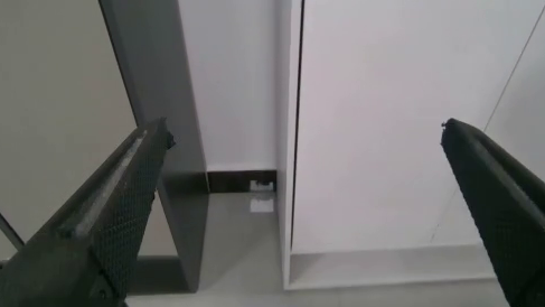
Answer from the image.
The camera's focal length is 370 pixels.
[request] Next: depth of point (348, 170) minus depth of point (387, 90). Report lengths in cm.
[reply] Relative to point (387, 90), point (348, 170) is further back by 6.6cm.
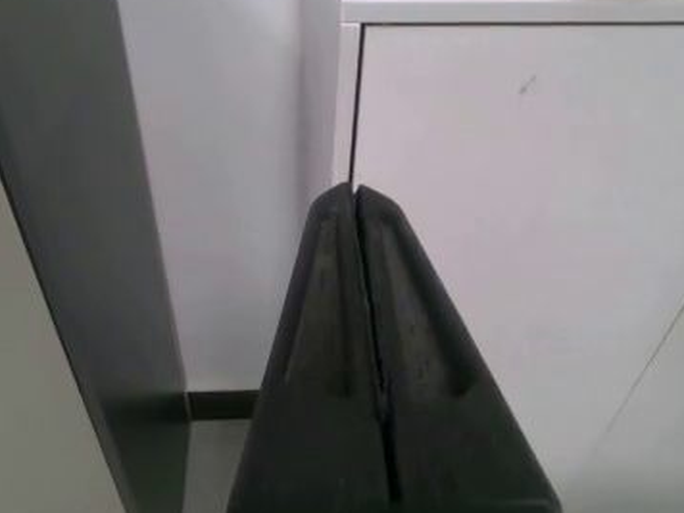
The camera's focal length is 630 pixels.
[request] Next: depth of point (681, 277) minus depth of point (483, 58). Report lengths in cm.
[reply] Relative to point (483, 58), point (681, 277) is further back by 10.1cm.
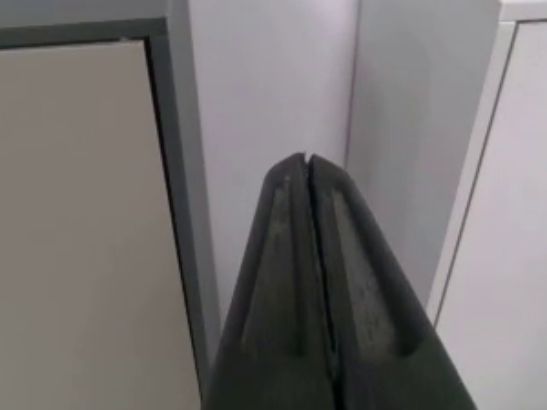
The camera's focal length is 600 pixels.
[request] Next: depth of point (338, 101) minus depth of point (389, 168). Report lengths in cm.
[reply] Relative to point (389, 168), point (338, 101) is further back by 9.3cm.
